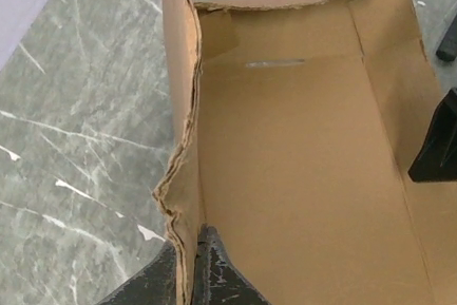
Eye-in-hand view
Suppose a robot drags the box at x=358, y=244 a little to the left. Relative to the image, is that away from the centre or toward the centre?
toward the centre
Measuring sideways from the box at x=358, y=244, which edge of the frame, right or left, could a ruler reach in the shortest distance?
right
